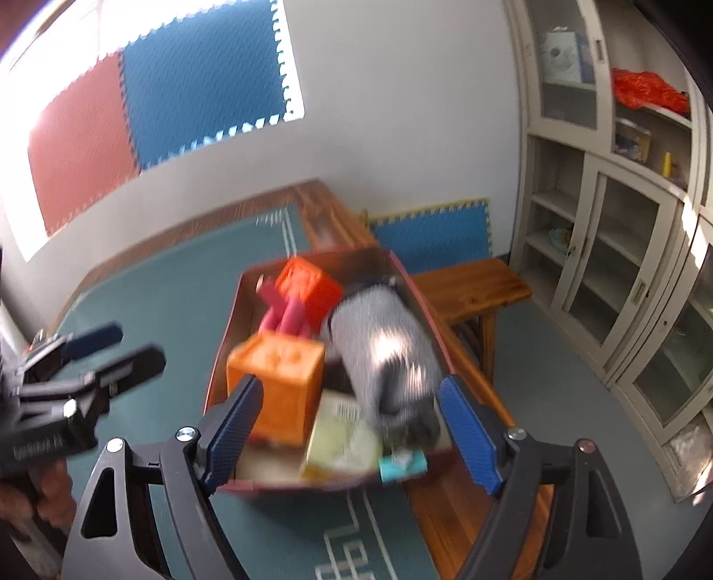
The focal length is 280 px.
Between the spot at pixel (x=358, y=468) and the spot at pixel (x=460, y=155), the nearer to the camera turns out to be the spot at pixel (x=358, y=468).
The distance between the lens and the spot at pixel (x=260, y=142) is 73.3cm.
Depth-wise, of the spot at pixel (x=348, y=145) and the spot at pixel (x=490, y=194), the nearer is the spot at pixel (x=348, y=145).
